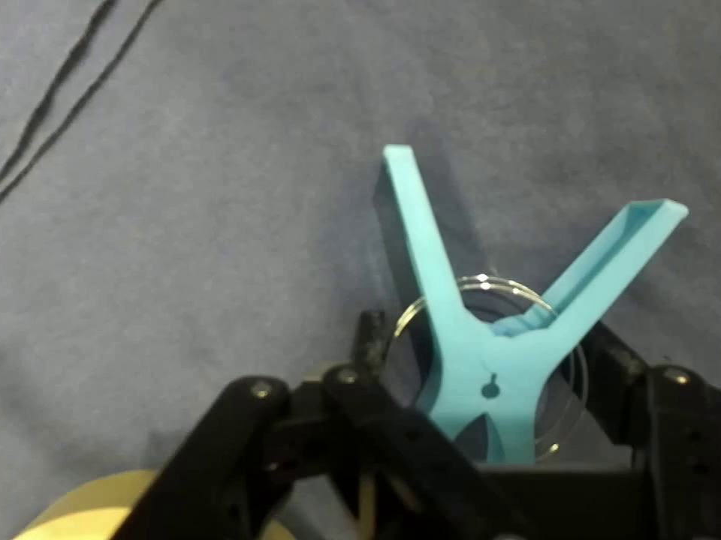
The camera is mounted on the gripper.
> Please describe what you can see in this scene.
A light-blue clamp with its handles spread in a V shape sits near black gripper parts, with a thin shiny ring around its middle. The surface behind it is grey fabric, with dark cord in the upper left. A yellow object with a curved edge is partly visible at the lower left.
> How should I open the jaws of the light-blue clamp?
Squeeze its two handles together.
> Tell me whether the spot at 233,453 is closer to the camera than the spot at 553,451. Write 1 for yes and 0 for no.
1
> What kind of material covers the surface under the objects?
Fabric
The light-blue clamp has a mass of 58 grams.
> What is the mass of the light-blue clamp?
The light-blue clamp has a mass of 58 grams.
